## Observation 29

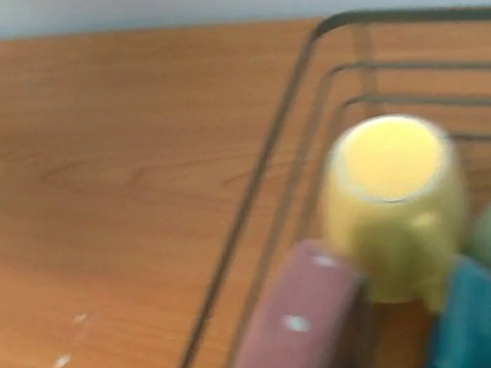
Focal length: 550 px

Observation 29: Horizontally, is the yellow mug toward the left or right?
right

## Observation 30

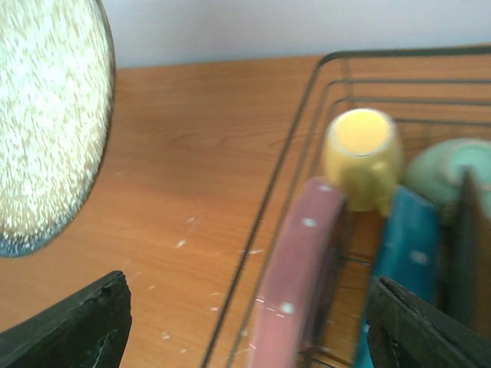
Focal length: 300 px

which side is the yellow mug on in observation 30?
right

